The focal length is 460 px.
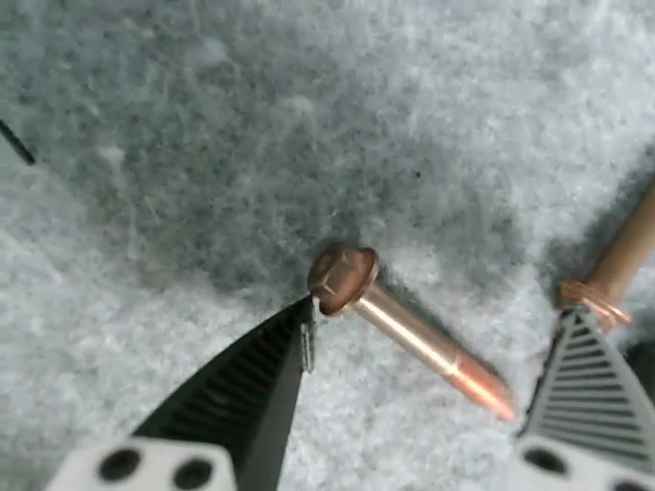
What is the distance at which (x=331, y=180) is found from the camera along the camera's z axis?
0.12 metres

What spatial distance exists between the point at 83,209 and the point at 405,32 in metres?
0.09

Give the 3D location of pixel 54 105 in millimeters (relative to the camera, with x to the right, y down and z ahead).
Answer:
(-63, -33, 108)

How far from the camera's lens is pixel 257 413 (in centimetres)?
9.0

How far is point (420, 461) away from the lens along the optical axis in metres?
0.14

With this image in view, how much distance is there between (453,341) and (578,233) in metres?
0.05

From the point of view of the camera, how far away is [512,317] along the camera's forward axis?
13.3cm

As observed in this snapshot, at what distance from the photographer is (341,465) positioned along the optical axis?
5.30 inches

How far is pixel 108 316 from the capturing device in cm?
11.8

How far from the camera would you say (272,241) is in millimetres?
120

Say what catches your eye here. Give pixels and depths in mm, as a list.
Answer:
- copper bolt (410, 333): 122 mm

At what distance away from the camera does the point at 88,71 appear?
10.8cm

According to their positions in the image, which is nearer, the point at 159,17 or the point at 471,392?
the point at 159,17

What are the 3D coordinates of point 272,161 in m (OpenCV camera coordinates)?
(-0.014, -0.022, 0.116)

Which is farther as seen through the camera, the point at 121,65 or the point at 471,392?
the point at 471,392

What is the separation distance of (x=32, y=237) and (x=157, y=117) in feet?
0.14

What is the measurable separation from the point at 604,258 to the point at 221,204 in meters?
0.10
